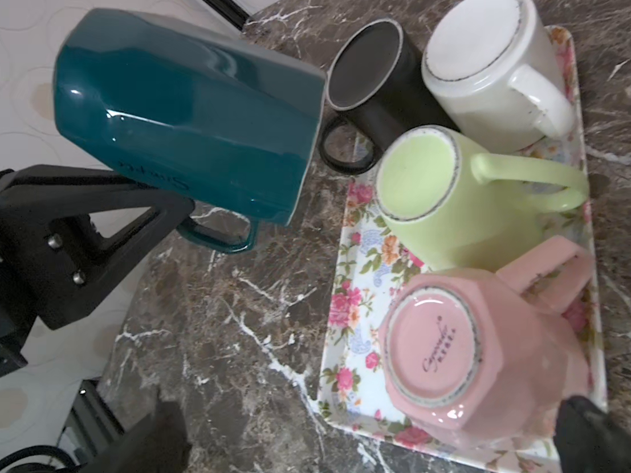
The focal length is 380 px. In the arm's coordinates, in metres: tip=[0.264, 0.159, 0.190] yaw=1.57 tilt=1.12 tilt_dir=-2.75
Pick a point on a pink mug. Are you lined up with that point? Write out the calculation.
Pink mug: pixel (483, 352)
Spot straight below the gripper: (505, 427)
Offset right in the image ≈ 0.003 m
Offset up in the image ≈ 0.024 m
Image right, in the arm's axes = (cos(yaw), sin(yaw)) = (cos(1.57), sin(1.57)) = (0.001, 1.000)
Image up, in the arm's axes = (-sin(yaw), cos(yaw)) = (-1.000, 0.001)
Move = offset right * image right + offset up * image up = 0.003 * (0.001, 1.000) + 0.024 * (-1.000, 0.001) = (-0.024, 0.003) m
New position = tip + move = (0.264, 0.159) + (-0.024, 0.003) = (0.240, 0.162) m
Distance to move = sqrt((-0.024)^2 + 0.003^2) = 0.024 m
Lined up (within 0.02 m)? 0.024 >= 0.02, so no
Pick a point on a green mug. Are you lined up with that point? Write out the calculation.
Green mug: pixel (460, 207)
Spot straight below the gripper: (505, 427)
Offset right in the image ≈ -0.007 m
Offset up in the image ≈ 0.094 m
Image right, in the arm's axes = (cos(yaw), sin(yaw)) = (cos(1.57), sin(1.57)) = (0.001, 1.000)
Image up, in the arm's axes = (-sin(yaw), cos(yaw)) = (-1.000, 0.001)
Move = offset right * image right + offset up * image up = -0.007 * (0.001, 1.000) + 0.094 * (-1.000, 0.001) = (-0.094, -0.007) m
New position = tip + move = (0.264, 0.159) + (-0.094, -0.007) = (0.170, 0.152) m
Distance to move = sqrt((-0.094)^2 + (-0.007)^2) = 0.094 m
Lined up (within 0.02 m)? 0.094 >= 0.02, so no
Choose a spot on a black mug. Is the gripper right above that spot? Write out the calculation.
Black mug: pixel (380, 98)
Spot straight below the gripper: (505, 427)
Offset right in the image ≈ -0.059 m
Offset up in the image ≈ 0.196 m
Image right, in the arm's axes = (cos(yaw), sin(yaw)) = (cos(1.57), sin(1.57)) = (0.001, 1.000)
Image up, in the arm's axes = (-sin(yaw), cos(yaw)) = (-1.000, 0.001)
Move = offset right * image right + offset up * image up = -0.059 * (0.001, 1.000) + 0.196 * (-1.000, 0.001) = (-0.196, -0.059) m
New position = tip + move = (0.264, 0.159) + (-0.196, -0.059) = (0.068, 0.100) m
Distance to move = sqrt((-0.196)^2 + (-0.059)^2) = 0.205 m
Lined up (within 0.02 m)? 0.205 >= 0.02, so no
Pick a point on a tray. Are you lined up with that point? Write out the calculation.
Tray: pixel (376, 264)
Spot straight below the gripper: (505, 427)
Offset right in the image ≈ -0.133 m
Offset up in the image ≈ 0.122 m
Image right, in the arm's axes = (cos(yaw), sin(yaw)) = (cos(1.57), sin(1.57)) = (0.001, 1.000)
Image up, in the arm's axes = (-sin(yaw), cos(yaw)) = (-1.000, 0.001)
Move = offset right * image right + offset up * image up = -0.133 * (0.001, 1.000) + 0.122 * (-1.000, 0.001) = (-0.122, -0.133) m
New position = tip + move = (0.264, 0.159) + (-0.122, -0.133) = (0.142, 0.026) m
Distance to move = sqrt((-0.122)^2 + (-0.133)^2) = 0.180 m
Lined up (within 0.02 m)? 0.180 >= 0.02, so no
